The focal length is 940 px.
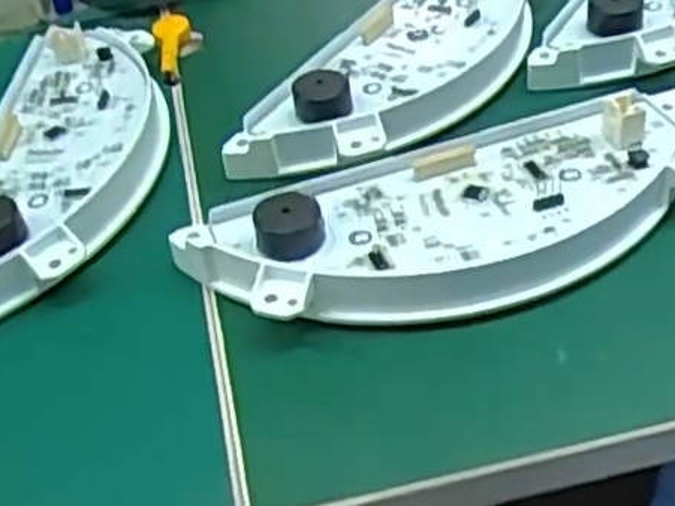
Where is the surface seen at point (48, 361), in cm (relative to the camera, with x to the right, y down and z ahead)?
(-9.1, 3.4, 29.6)

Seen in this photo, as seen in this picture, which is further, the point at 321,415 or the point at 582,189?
the point at 582,189

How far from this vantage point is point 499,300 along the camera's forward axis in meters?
0.278

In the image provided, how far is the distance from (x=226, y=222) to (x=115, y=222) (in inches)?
1.58

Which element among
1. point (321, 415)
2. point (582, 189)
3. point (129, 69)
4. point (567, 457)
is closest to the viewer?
point (567, 457)

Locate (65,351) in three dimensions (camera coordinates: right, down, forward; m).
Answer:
(-0.086, 0.031, 0.299)

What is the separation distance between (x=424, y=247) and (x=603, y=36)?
13.6 centimetres

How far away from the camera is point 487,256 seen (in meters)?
0.282

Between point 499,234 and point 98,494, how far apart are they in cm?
14.4

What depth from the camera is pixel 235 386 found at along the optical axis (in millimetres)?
277

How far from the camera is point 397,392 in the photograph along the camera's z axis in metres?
0.272

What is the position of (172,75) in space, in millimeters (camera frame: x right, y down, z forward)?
(-71, -76, 406)

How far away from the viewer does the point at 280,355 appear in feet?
0.921

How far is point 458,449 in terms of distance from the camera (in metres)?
0.262

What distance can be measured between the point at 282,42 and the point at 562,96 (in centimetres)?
17.8

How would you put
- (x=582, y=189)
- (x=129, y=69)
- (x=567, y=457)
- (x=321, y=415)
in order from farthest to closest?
(x=129, y=69) > (x=582, y=189) > (x=321, y=415) > (x=567, y=457)

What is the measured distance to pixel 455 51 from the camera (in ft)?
1.217

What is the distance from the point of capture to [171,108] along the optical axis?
379 mm

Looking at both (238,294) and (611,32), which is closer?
(238,294)

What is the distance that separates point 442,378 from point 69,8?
0.292m

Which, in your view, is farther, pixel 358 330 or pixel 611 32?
pixel 611 32

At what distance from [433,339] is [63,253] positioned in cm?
12.1

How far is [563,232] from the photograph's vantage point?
0.287 meters
